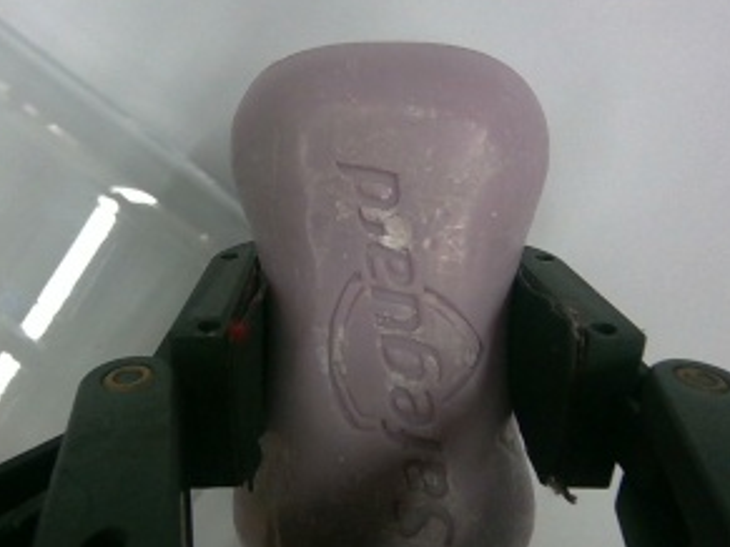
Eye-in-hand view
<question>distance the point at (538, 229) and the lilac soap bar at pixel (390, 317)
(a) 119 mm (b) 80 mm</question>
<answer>b</answer>
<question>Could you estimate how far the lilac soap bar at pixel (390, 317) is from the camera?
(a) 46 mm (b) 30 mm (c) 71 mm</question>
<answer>c</answer>
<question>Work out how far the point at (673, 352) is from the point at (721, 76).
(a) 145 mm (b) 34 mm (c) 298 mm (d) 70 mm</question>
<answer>d</answer>
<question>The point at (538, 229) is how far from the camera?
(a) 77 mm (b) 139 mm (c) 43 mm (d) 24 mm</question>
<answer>b</answer>
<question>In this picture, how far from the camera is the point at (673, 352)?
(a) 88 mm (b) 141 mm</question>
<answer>b</answer>
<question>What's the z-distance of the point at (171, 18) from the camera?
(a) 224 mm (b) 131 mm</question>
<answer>b</answer>
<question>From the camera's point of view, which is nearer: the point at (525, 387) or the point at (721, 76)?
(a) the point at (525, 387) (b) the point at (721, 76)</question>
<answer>a</answer>
